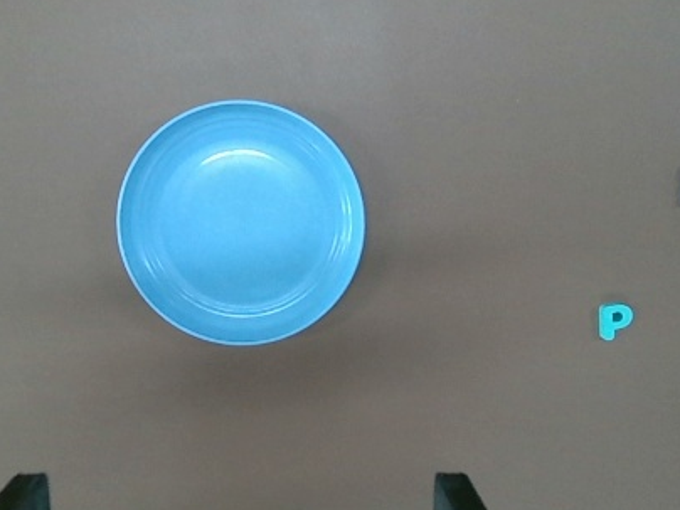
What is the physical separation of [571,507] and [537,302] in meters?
0.198

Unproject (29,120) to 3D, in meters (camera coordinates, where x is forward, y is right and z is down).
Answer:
(0.503, -0.251, -0.109)

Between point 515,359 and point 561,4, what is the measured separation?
0.971 ft

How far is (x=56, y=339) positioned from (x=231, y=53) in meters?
0.282

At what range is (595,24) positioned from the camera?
21.04 inches

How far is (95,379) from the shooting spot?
1.803 ft

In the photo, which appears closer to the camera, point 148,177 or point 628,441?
point 148,177

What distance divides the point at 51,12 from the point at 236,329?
0.959 feet

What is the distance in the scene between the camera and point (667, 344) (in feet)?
1.947

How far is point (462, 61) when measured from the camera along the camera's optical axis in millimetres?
529

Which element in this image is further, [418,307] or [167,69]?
[418,307]

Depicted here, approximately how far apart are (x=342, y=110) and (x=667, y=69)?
26.6 cm

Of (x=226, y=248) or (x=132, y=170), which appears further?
(x=226, y=248)

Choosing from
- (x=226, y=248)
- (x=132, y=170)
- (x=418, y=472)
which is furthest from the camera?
(x=418, y=472)

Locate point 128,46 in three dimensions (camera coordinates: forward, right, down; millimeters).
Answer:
(501, -168, -166)

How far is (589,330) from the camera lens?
0.584 metres

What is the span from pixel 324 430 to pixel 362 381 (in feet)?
0.184

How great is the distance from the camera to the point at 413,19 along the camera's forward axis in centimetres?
51.9

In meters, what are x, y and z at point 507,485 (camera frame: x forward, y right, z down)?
(0.605, 0.150, 0.208)

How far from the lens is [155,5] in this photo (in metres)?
0.497

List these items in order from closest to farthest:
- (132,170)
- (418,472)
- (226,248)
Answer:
(132,170)
(226,248)
(418,472)

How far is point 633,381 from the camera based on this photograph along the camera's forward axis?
597 millimetres

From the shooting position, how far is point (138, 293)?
53.9 cm
